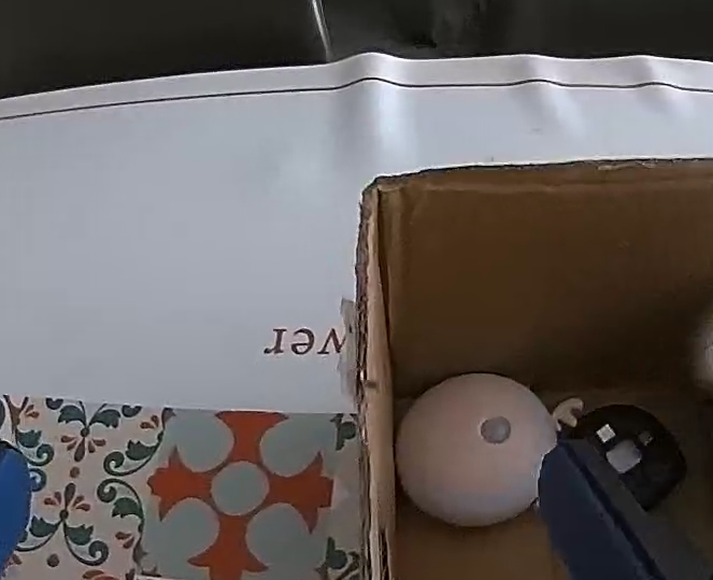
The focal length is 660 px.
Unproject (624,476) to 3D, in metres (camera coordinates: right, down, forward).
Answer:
(0.118, 0.081, 0.265)

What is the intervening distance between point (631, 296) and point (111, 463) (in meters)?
0.267

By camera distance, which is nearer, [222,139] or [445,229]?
[445,229]

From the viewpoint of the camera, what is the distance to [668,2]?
587 mm

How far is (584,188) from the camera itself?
0.703ft

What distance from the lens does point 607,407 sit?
0.291 meters

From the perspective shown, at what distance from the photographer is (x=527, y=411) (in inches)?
10.91

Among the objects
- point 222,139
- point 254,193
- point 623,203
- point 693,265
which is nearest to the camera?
point 623,203

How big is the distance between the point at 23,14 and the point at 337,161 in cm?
37.0

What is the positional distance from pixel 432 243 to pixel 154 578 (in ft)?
0.671

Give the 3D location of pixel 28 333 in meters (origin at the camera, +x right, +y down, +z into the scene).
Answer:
(-0.205, 0.029, 0.378)

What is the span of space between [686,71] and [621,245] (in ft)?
1.073

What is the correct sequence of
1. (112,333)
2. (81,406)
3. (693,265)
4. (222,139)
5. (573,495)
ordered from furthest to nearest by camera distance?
(222,139) → (112,333) → (81,406) → (693,265) → (573,495)

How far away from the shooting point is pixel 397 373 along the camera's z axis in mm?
304

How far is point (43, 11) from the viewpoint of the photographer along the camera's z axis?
1.769 feet

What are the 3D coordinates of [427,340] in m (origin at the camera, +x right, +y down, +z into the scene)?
(0.031, 0.022, 0.285)

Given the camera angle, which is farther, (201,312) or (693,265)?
(201,312)

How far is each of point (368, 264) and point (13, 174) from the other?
0.399 metres

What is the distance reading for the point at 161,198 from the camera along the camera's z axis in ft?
1.428

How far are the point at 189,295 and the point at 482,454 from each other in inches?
8.03

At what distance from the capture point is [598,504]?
0.095 metres

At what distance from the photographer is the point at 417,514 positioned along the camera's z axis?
0.289 metres
